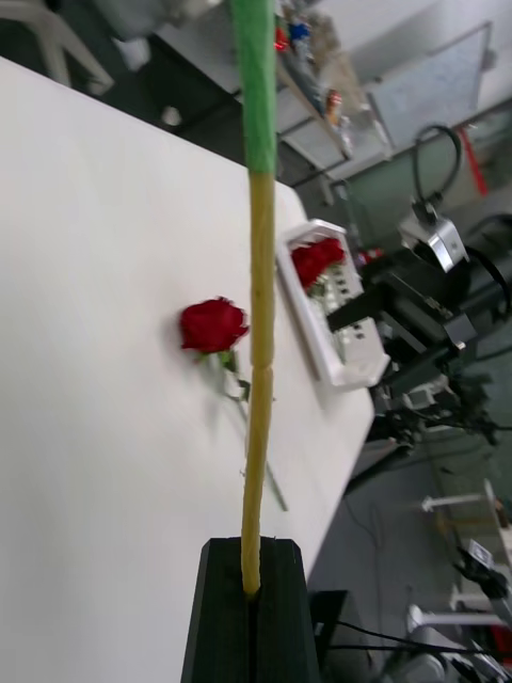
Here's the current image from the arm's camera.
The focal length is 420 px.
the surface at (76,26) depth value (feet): 5.8
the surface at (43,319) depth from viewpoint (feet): 1.2
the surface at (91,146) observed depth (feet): 1.6
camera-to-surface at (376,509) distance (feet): 11.1
